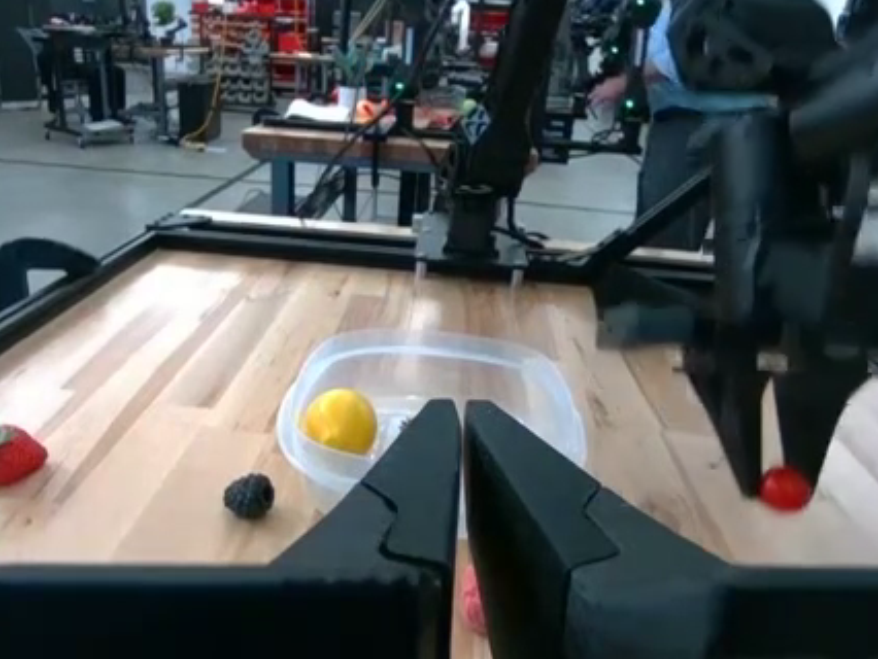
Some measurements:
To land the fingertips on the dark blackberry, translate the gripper 97 mm left, 156 mm down and 204 mm forward.
